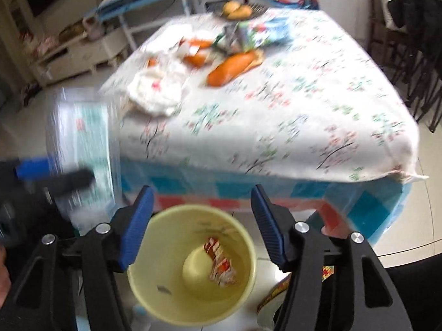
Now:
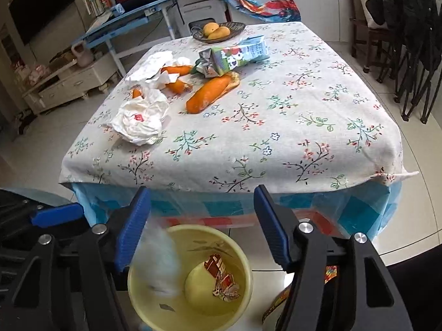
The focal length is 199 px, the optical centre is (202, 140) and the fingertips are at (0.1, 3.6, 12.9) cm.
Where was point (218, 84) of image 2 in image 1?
[241, 60]
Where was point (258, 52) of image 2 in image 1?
[283, 33]
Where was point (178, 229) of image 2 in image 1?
[185, 209]
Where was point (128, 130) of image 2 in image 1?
[144, 99]
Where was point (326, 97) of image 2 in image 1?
[351, 87]
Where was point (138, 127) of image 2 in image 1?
[155, 97]
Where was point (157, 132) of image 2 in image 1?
[175, 103]
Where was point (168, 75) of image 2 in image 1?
[188, 47]
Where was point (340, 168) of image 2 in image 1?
[361, 160]
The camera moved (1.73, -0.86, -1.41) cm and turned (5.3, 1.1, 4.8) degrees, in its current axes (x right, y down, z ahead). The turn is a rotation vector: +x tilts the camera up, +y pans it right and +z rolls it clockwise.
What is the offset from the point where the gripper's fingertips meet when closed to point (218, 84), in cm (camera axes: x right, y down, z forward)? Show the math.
Same point in image 1: (241, 60)
Lens distortion: too large to triangulate
Depth by eye: about 27.0 cm
Right of the camera: about 2.2 cm
Down from the camera: about -8.0 cm
From the fingertips = (right, down, depth) - fingertips = (2.2, -8.0, 27.0) - (0.1, 3.6, 12.9) = (2.1, -11.6, 14.1) cm
Would the fingertips close on that exact spot? no
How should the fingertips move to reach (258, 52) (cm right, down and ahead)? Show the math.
Same point in image 1: (283, 33)
Lens distortion: too large to triangulate
Depth by eye: about 28.9 cm
Right of the camera: about 8.9 cm
Down from the camera: about -14.3 cm
From the fingertips = (right, down, depth) - fingertips = (8.9, -14.3, 28.9) - (0.1, 3.6, 12.9) = (8.8, -17.9, 16.0) cm
Would the fingertips close on that exact spot? no
